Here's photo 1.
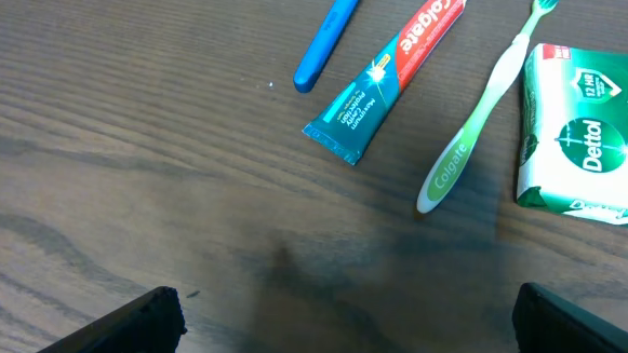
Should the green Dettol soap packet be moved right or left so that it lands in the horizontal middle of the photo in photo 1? left
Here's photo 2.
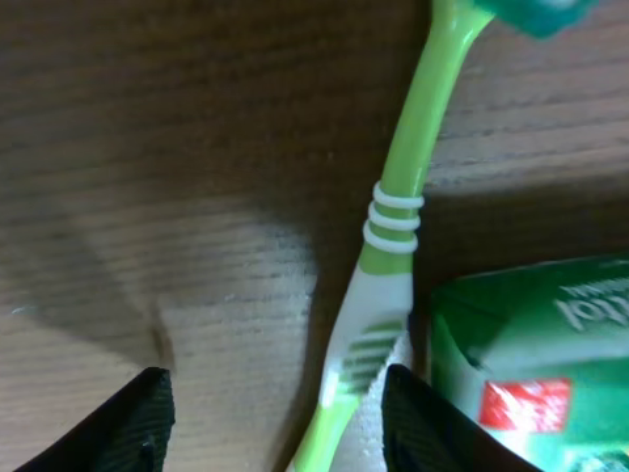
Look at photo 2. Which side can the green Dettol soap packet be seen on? right
